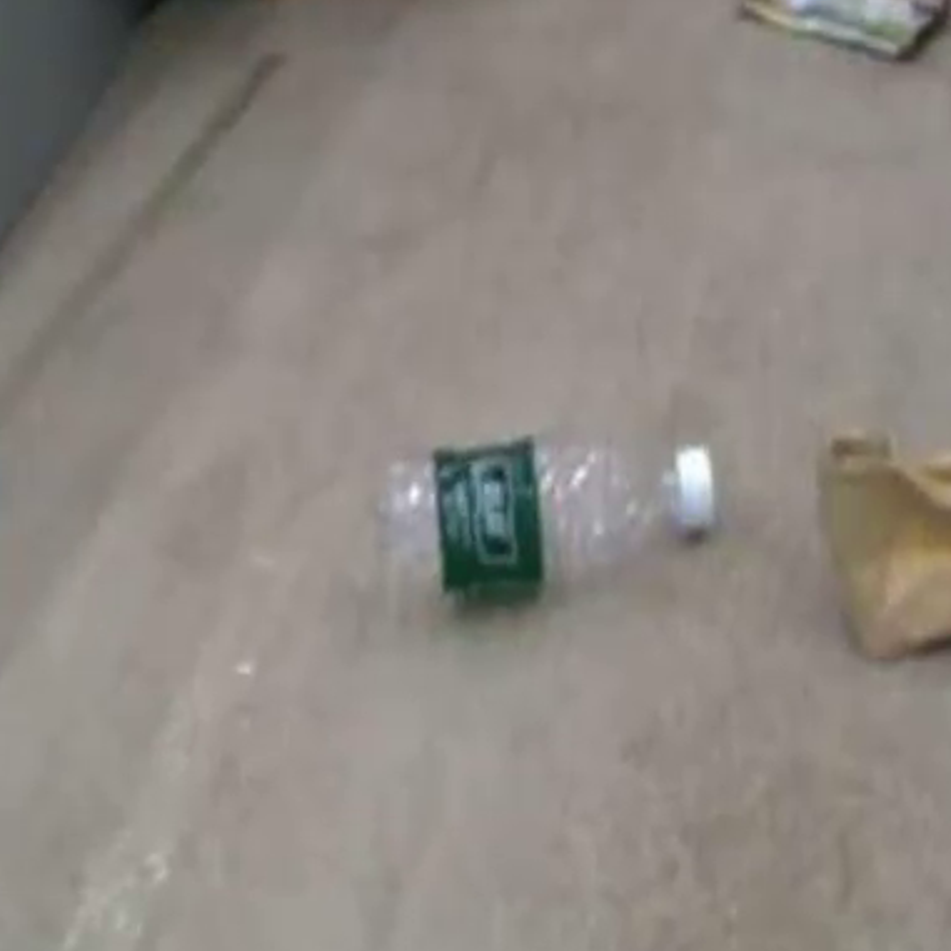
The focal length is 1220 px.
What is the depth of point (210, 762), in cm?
64.9
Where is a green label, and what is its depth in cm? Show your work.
Pixel: (490, 527)
Edge pixels: (440, 524), (540, 516)
Span in the image = sqrt((540 - 440)^2 + (524 - 516)^2) = 100 px
Physical span: about 5.2 cm
Depth = focal length * physical span / span in the image = 1220 * 5.2 / 100 = 63.4 cm
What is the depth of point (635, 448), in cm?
73.2
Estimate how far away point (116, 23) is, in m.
1.580
